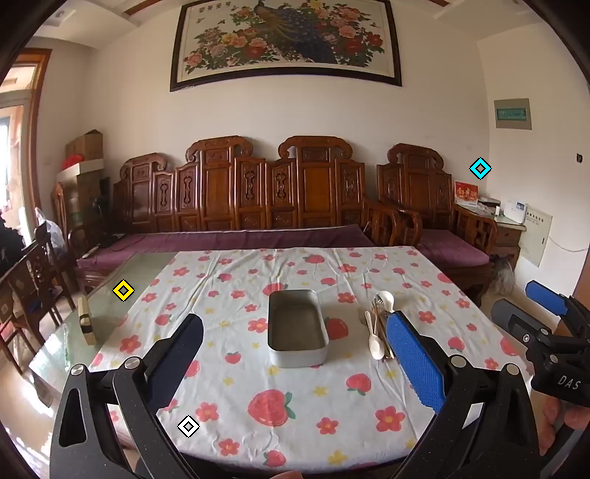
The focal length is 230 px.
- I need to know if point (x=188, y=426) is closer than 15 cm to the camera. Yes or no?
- no
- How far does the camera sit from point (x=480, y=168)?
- approx. 147.7 cm
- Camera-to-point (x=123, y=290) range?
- approx. 64.1 cm
